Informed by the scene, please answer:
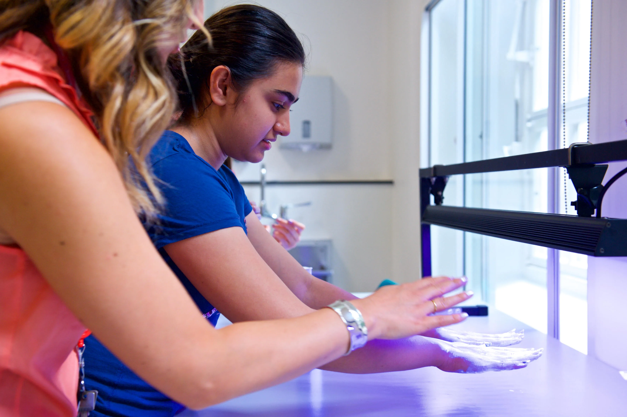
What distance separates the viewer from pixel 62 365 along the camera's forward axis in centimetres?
56

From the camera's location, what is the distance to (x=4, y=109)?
0.38m

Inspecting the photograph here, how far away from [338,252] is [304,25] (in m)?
1.51

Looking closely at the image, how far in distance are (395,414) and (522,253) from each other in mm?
1373

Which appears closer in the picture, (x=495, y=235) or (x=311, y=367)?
(x=311, y=367)

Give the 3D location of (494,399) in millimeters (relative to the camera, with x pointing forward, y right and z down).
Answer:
(772, 314, 333)

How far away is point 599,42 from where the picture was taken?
39.1 inches

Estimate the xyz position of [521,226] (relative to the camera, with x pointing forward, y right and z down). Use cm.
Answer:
(86, 40, 3)

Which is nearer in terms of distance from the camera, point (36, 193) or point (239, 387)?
point (36, 193)

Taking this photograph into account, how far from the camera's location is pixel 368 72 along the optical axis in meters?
2.98

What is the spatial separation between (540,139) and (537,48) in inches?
14.7

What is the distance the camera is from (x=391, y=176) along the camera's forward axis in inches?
116

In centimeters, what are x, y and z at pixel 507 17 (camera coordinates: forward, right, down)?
(192, 84, -83)

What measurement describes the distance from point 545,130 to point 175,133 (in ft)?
4.62

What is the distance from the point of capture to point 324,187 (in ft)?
9.52

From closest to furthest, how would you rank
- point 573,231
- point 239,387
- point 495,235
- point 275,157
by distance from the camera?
1. point 239,387
2. point 573,231
3. point 495,235
4. point 275,157

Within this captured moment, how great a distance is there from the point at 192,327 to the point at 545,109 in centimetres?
163

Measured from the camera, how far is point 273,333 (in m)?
0.48

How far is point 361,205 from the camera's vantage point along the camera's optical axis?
292cm

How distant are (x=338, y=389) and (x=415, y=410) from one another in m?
0.16

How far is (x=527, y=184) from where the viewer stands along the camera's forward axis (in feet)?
6.05

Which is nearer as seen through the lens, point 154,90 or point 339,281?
point 154,90

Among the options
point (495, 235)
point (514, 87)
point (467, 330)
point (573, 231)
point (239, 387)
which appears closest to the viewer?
point (239, 387)
